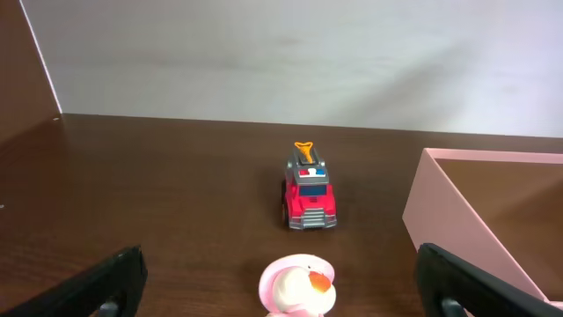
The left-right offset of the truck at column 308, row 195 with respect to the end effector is 0.031 m right.
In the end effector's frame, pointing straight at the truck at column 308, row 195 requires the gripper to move down.
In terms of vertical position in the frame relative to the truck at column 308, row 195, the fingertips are further down.
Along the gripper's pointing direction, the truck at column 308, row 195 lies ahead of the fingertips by 0.211 m.
